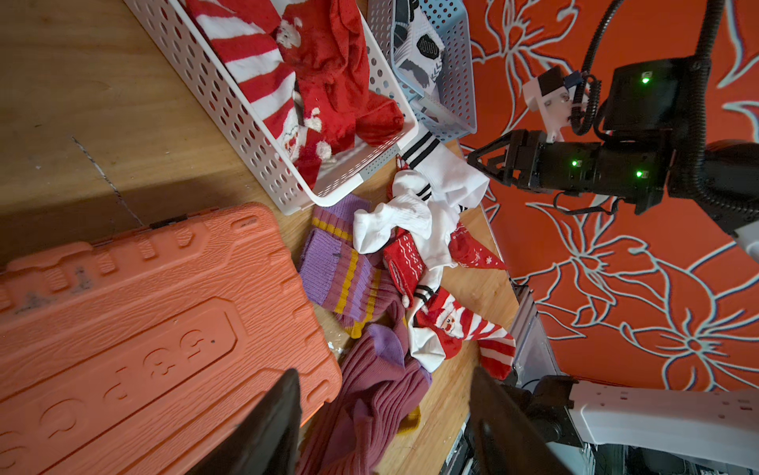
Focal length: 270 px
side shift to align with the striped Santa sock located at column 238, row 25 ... Left: 12.5 centimeters.
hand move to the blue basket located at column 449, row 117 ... Right: 10.8 centimeters, then up: 4.4 centimeters, then forward: 40.5 centimeters.
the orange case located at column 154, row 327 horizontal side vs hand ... Left.
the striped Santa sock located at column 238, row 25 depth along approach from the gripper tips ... 21.5 centimeters.
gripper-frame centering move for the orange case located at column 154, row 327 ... Left: 15.1 centimeters, then down: 4.4 centimeters.
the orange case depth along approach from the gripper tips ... 6.6 centimeters.
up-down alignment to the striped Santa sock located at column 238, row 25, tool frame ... Up: 13.1 centimeters.
